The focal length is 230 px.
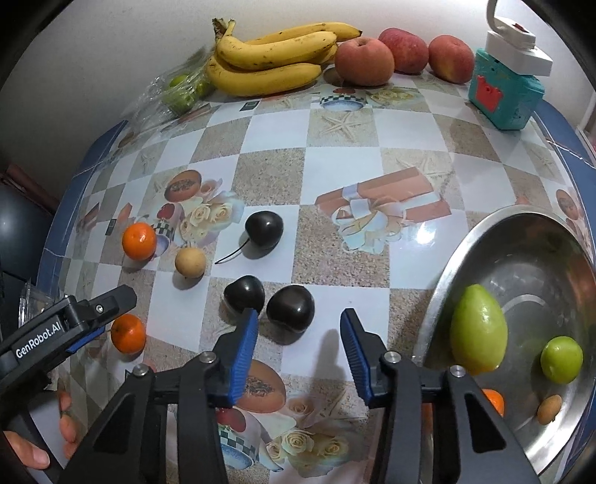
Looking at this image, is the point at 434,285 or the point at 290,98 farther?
the point at 290,98

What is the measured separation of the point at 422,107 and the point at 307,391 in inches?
11.40

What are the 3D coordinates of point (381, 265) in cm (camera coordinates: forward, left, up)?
(14.6, -5.7, -0.6)

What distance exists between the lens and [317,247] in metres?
0.16

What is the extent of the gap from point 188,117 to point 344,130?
0.24 meters

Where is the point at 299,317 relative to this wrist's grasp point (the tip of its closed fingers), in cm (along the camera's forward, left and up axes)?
(-0.2, 0.0, 0.1)

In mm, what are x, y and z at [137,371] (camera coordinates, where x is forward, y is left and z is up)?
(61, 58, -42)

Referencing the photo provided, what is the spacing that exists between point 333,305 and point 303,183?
0.10m

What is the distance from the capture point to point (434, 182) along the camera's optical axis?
0.15 m

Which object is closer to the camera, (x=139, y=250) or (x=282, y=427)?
(x=282, y=427)

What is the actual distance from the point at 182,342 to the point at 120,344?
6.1cm

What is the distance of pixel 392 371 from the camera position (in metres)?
0.07

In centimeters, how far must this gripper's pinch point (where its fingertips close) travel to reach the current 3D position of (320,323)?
2.1

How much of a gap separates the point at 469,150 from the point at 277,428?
28.6 centimetres

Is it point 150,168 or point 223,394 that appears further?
point 150,168

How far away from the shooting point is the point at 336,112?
0.661 ft

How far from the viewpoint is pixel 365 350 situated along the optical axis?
0.08 m

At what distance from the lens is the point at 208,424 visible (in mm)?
46

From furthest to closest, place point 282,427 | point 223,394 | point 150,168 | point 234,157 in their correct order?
point 150,168 → point 234,157 → point 282,427 → point 223,394

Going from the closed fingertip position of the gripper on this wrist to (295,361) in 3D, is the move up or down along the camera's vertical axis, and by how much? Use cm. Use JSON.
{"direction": "down", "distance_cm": 3.2}

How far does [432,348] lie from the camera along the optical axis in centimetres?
10.2

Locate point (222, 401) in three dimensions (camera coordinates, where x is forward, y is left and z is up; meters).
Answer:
(0.062, 0.025, -0.049)

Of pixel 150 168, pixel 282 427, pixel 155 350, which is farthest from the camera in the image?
pixel 150 168

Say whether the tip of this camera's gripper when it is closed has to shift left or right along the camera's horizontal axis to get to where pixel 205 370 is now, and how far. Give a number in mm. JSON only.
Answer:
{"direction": "left", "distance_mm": 33}

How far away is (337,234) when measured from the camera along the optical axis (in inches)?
6.31

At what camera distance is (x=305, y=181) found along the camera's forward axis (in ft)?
0.59

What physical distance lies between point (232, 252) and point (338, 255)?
0.267ft
